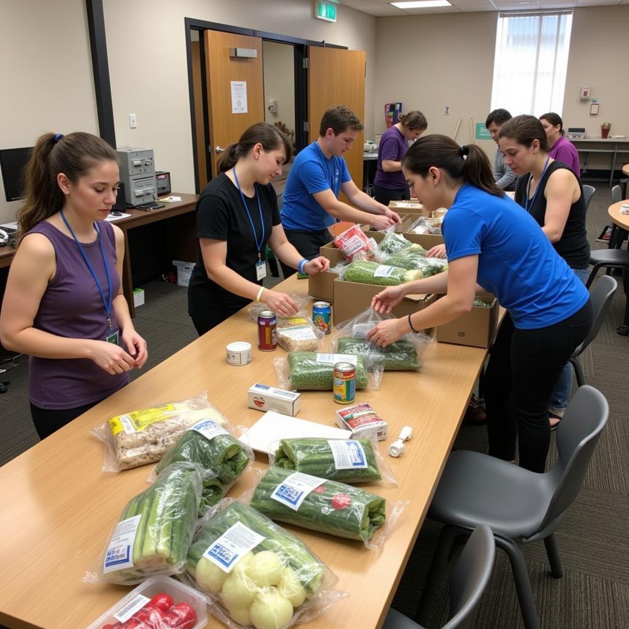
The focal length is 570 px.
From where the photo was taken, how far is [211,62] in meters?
5.34

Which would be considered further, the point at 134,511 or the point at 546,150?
the point at 546,150

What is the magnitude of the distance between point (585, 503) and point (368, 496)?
5.44 ft

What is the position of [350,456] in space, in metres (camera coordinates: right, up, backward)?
(0.08, -0.32, -1.27)

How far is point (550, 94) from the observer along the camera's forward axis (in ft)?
32.1

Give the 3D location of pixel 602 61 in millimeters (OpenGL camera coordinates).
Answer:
(4750, 4173, -9383)

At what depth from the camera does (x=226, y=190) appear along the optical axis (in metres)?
2.12

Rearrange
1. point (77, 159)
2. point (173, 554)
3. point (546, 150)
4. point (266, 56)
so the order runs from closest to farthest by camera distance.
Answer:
point (173, 554)
point (77, 159)
point (546, 150)
point (266, 56)

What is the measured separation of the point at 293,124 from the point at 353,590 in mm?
8913

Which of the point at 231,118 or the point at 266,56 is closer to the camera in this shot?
the point at 231,118

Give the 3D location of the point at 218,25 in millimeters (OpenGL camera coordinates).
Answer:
(-925, 2798, -5516)

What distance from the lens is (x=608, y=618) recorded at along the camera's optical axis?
6.08 feet

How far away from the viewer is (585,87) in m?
9.57

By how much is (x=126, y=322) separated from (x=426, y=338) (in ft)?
3.27

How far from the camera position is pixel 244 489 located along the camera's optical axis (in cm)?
129

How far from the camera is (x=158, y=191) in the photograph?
5.00m

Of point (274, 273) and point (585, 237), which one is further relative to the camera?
point (274, 273)

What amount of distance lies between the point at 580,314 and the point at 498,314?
1.34ft

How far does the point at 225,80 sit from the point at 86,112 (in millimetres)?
1648

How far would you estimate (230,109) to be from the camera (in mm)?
5699

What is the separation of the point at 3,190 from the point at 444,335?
3.23m

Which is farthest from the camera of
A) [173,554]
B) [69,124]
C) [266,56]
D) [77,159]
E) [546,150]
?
[266,56]

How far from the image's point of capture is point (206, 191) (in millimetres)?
2121
